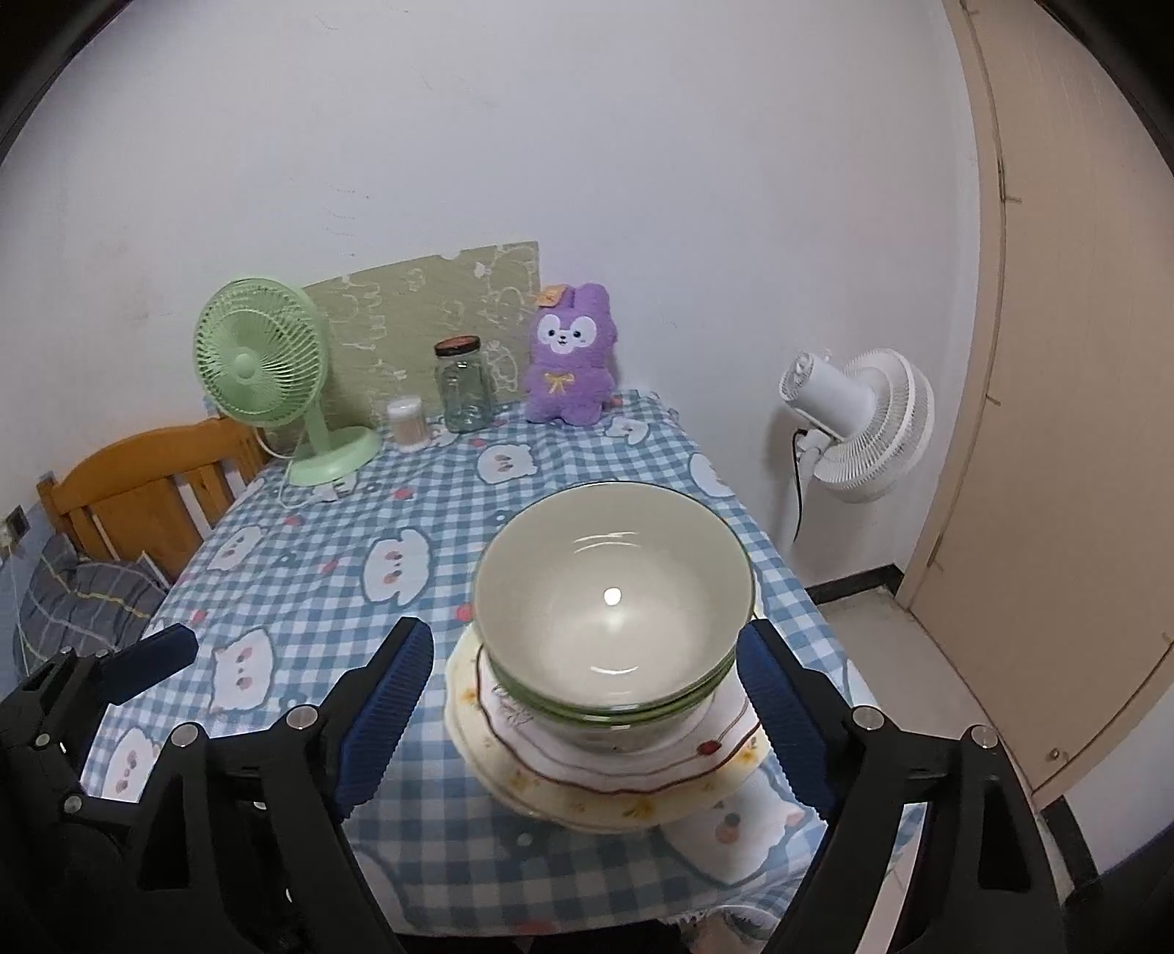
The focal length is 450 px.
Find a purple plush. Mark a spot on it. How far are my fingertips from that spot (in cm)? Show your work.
Where the fingertips would meet: pixel (587, 628), depth ≈ 12.9 cm
Purple plush: pixel (572, 336), depth ≈ 63.0 cm
Ahead = object depth − fingertip depth = 63.0 − 12.9 = 50.1 cm
Right of the fingertips ≈ -1.7 cm
Down from the fingertips ≈ -28.2 cm
Straight-line distance = √(ahead² + right² + down²) = √(50.1² + (-1.7)² + (-28.2)²) = 57.5 cm
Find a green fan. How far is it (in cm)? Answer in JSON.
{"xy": [258, 332], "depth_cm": 42.1}
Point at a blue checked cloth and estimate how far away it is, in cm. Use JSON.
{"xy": [295, 588], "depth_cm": 39.7}
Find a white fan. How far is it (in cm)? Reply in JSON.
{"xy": [870, 412], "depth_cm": 63.6}
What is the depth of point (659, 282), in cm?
68.9
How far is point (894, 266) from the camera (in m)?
0.696
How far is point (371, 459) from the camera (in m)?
0.636
